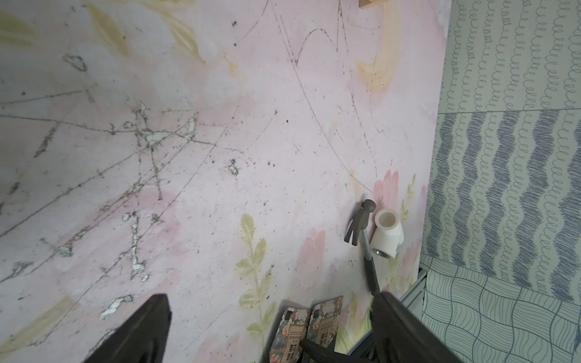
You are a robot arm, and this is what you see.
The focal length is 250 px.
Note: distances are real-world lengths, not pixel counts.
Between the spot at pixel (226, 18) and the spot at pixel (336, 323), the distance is 361 mm.
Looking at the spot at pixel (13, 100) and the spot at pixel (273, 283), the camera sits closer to the spot at pixel (13, 100).
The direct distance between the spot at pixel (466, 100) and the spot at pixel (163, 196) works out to 725 mm.
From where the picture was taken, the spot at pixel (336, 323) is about 355 mm away.
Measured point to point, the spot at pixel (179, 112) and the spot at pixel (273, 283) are 174 mm apart.
